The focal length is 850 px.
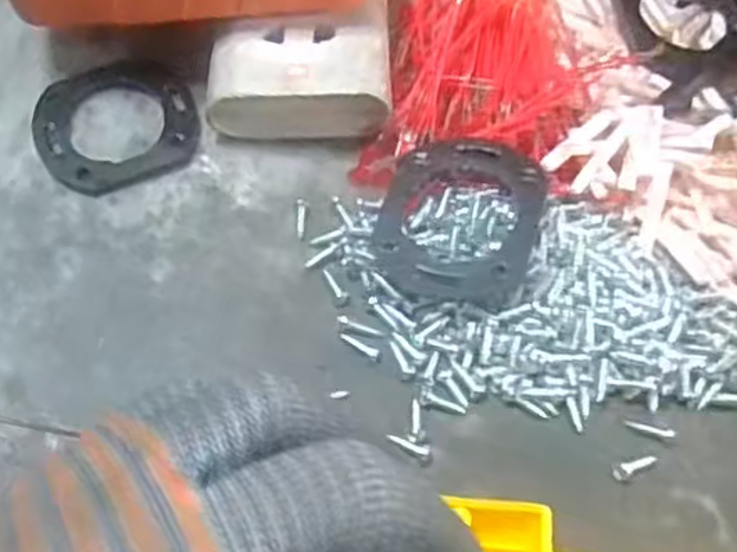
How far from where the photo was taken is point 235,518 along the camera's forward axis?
127 millimetres

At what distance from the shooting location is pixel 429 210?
0.291 m

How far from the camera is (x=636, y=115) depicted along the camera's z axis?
296 millimetres

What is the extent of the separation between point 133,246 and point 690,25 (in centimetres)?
21.9

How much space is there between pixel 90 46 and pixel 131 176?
0.066 meters

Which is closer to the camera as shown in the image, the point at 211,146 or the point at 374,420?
the point at 374,420

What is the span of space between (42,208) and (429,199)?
0.134 m

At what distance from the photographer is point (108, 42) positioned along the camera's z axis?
0.324 metres

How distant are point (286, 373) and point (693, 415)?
127 mm

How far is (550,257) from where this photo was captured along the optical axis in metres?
0.280

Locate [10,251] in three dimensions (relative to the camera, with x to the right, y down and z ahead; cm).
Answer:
(-12.3, -0.8, 27.7)

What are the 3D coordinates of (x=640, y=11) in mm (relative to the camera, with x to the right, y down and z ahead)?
(99, -98, 334)

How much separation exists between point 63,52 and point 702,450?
263 millimetres

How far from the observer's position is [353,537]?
0.424 feet

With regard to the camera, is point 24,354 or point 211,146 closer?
point 24,354

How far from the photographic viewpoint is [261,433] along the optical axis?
0.460 ft

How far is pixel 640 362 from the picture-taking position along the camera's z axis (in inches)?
10.80

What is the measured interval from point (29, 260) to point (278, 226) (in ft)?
0.283

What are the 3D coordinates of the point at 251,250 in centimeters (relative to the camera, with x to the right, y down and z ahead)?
(-4.0, -0.9, 28.7)

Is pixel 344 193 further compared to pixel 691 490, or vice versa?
pixel 344 193

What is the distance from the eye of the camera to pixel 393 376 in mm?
272
